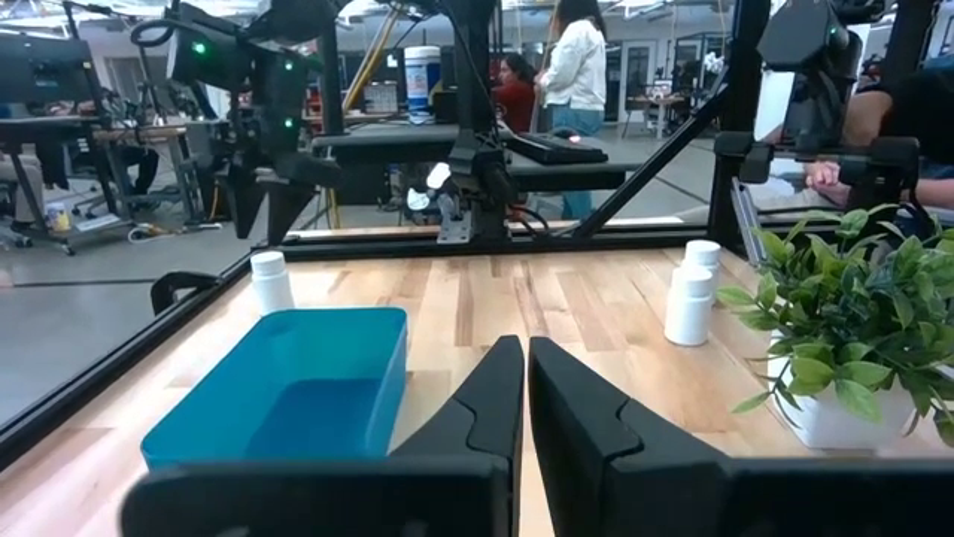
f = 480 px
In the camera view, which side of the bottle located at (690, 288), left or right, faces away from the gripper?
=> Right.
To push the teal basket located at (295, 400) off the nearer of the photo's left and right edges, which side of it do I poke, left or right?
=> Right.
